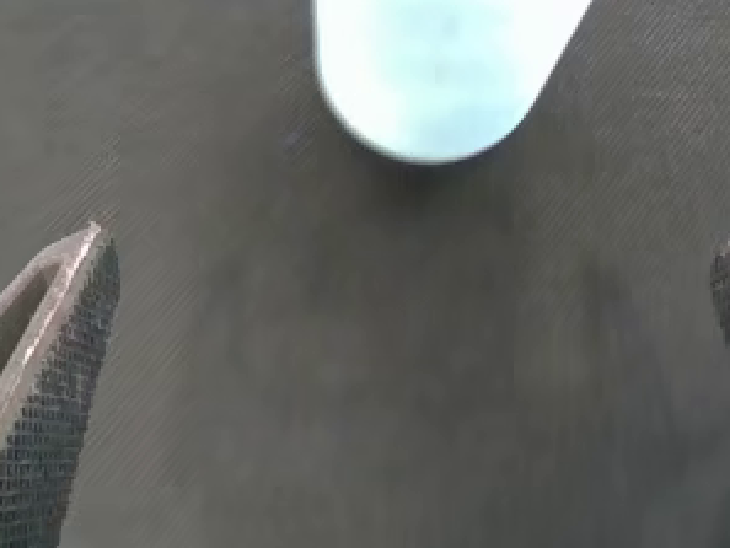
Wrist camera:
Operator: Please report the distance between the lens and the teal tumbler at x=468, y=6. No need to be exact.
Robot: 15 cm.
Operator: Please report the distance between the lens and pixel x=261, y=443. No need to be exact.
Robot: 21 cm.
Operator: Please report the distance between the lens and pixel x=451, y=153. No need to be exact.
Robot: 22 cm.
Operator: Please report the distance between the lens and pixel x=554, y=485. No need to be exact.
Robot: 21 cm.
